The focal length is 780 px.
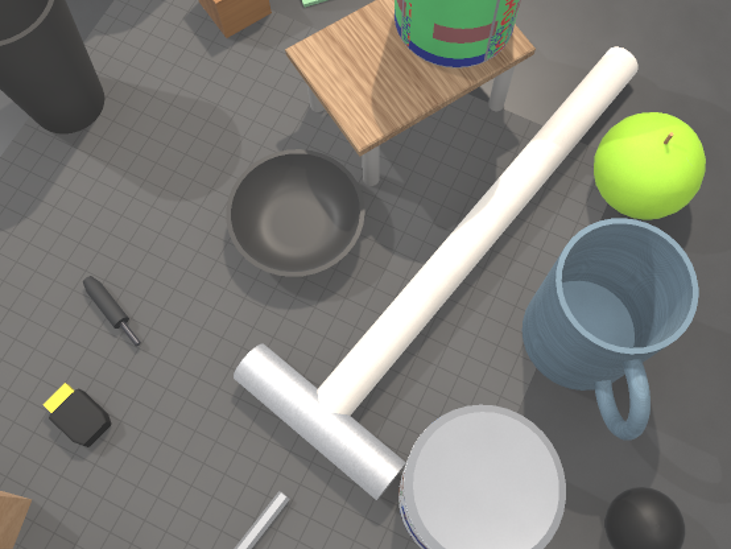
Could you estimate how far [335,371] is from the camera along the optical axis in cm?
45.6

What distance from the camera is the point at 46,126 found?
52.2 cm

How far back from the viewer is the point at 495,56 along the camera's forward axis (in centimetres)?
47.2

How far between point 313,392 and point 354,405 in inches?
0.98

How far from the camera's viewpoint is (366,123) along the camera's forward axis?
45.8 centimetres

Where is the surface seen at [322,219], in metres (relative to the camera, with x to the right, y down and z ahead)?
(-0.028, -0.035, 0.505)

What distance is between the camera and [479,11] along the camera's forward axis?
416 mm

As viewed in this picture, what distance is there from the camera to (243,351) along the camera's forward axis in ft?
1.58

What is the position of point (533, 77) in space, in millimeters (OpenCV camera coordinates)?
(118, -139, 542)

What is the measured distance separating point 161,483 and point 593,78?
0.37 metres

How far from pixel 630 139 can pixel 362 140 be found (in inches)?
6.33

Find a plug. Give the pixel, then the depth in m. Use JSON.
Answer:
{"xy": [77, 415], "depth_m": 0.457}

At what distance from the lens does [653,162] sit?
1.485 feet

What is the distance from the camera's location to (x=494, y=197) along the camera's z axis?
1.593ft

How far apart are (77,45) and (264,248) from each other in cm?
16.5
